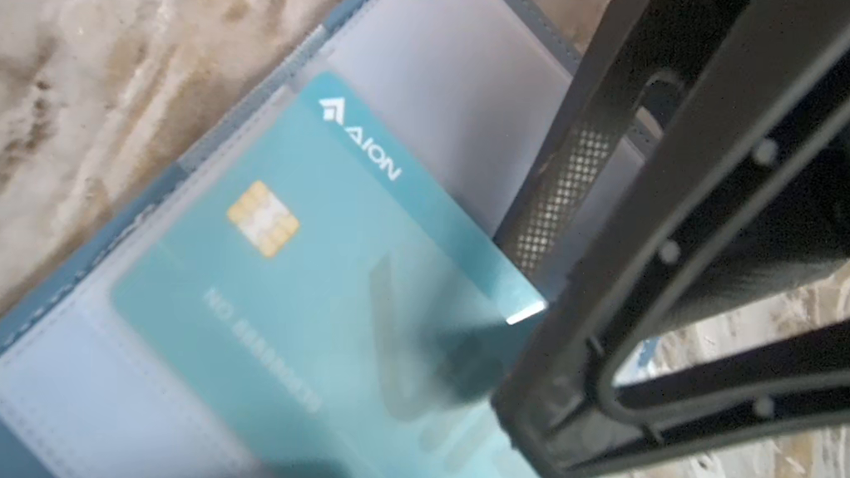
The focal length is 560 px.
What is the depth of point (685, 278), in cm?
7.3
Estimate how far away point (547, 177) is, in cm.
10.7
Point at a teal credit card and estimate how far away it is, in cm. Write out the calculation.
Position in the image: (326, 296)
Edges: (275, 471), (500, 252)
Size in the image = √((500 - 275)² + (471 - 252)²) = 314 px
Actual size ≈ 5.7 cm
Distance = focal length · actual size / size in the image = 560 · 5.7 / 314 = 10.2 cm
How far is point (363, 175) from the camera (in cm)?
11.0
